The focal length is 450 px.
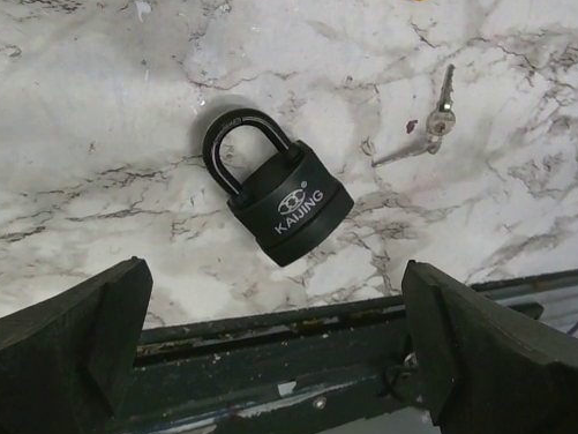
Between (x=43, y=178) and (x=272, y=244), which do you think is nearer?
(x=43, y=178)

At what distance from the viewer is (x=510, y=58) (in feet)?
0.95

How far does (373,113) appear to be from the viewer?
0.26 meters

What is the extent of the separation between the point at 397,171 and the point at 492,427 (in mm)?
230

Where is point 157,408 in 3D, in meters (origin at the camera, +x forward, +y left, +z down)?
(0.307, 0.089, 0.129)

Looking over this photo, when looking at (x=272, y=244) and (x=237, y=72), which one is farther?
(x=272, y=244)

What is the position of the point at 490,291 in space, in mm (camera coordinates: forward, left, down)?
(439, -197, 72)

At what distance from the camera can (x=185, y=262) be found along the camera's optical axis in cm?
25.7

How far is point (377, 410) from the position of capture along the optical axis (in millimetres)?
445

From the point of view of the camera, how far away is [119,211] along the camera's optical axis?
0.22m

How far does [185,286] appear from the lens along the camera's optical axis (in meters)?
0.27

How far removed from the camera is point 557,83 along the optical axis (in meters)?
0.33

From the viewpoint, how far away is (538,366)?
0.207 feet

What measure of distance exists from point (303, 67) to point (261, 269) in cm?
12.6

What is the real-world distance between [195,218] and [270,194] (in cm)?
4.6

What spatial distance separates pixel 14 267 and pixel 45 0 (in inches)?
4.76

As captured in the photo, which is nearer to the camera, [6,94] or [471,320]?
[471,320]
